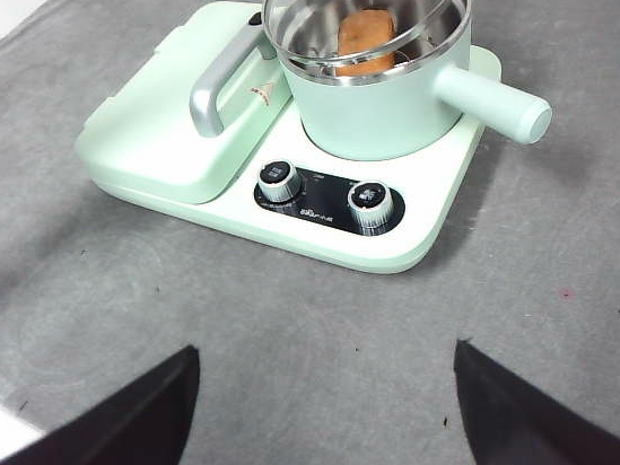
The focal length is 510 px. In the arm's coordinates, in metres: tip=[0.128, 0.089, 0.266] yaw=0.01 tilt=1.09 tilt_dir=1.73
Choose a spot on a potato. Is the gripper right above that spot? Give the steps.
Potato: pixel (365, 33)
Spot straight below the gripper: below the image
Error right in the image ~ 0.005 m
Error up in the image ~ 0.321 m
Image right, in the arm's axes = (cos(yaw), sin(yaw)) = (cos(0.01), sin(0.01)) = (1.000, 0.010)
Image up, in the arm's axes = (-sin(yaw), cos(yaw)) = (-0.010, 1.000)
Move = error right * image right + error up * image up = 0.005 * (1.000, 0.010) + 0.321 * (-0.010, 1.000) = (0.002, 0.321) m
New position = tip + move = (0.128, 0.089) + (0.002, 0.321) = (0.130, 0.410) m
Distance to move = sqrt(0.002**2 + 0.321**2) = 0.321 m
Lined up (within 0.02 m)? 0.321 >= 0.02, so no
